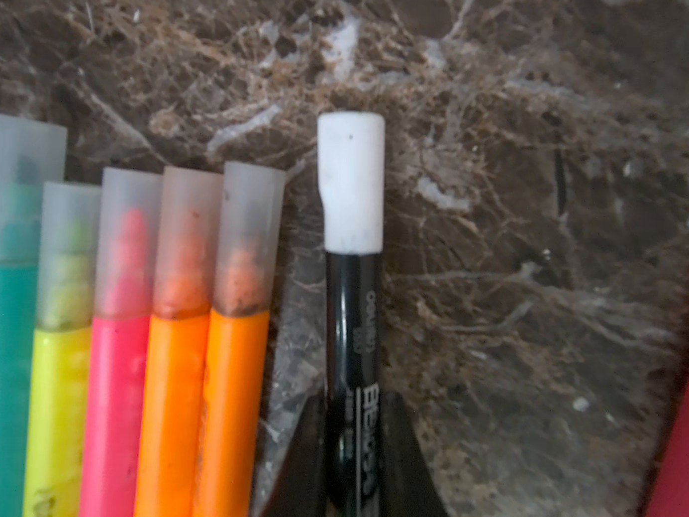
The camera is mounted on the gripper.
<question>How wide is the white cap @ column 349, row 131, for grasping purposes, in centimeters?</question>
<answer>1.6 cm</answer>
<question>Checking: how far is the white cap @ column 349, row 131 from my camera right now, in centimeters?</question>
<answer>7.8 cm</answer>
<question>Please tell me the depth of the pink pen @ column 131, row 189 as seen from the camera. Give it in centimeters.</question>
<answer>8.5 cm</answer>
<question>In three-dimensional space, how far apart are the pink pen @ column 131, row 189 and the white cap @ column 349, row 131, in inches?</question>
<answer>2.3 in</answer>
